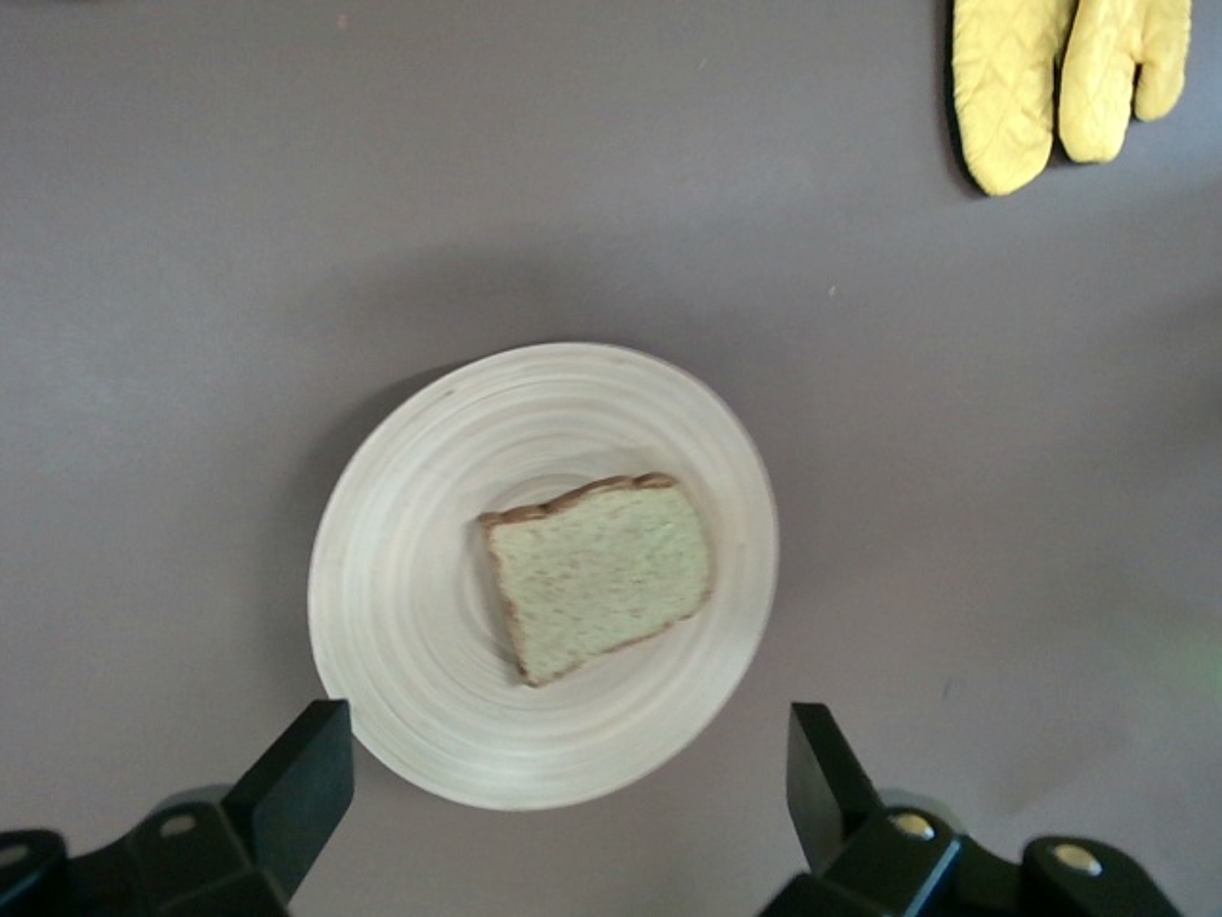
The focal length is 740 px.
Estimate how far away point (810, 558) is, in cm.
58.3
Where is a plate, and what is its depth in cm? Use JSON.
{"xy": [527, 425], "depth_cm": 46.3}
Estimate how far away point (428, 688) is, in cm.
46.4
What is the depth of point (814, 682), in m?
0.605
